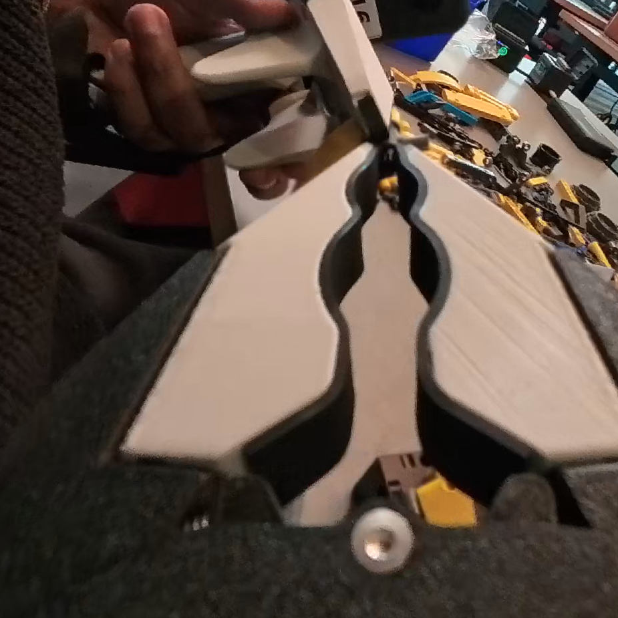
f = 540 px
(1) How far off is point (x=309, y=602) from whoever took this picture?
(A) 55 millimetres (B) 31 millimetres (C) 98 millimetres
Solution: A
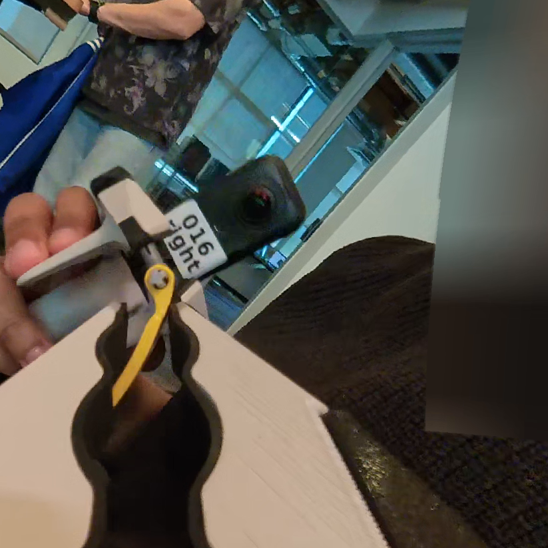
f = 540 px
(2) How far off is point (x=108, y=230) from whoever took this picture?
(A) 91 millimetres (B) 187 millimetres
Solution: B
